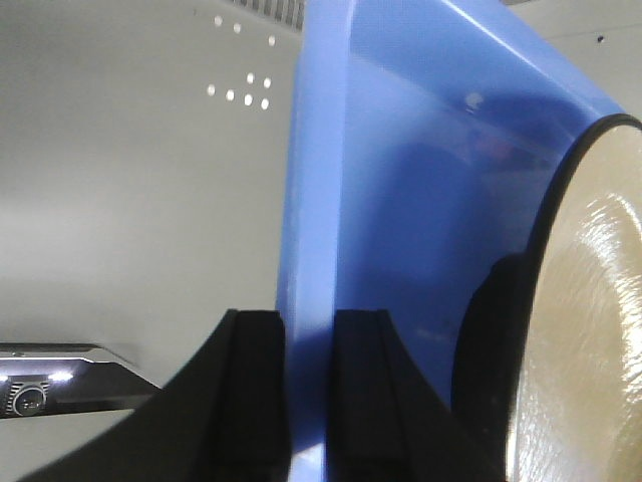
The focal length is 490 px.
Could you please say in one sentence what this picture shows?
The picture shows a close-up of black gripper fingers at the wall of a blue container, with a pale, rounded, black-rimmed object on the right and a grey surface on the left.
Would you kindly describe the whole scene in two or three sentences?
A blue container with a raised wall stands on a grey surface marked with small pale dots, and black gripper fingers reach in from the bottom edge on either side of that wall. On the right is a shiny, cream-coloured rounded object with a thick black rim, only partly in view. At the lower left, part of a dark, glossy object with a light-coloured edge can be seen.
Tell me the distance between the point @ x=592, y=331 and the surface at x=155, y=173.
100.7 centimetres
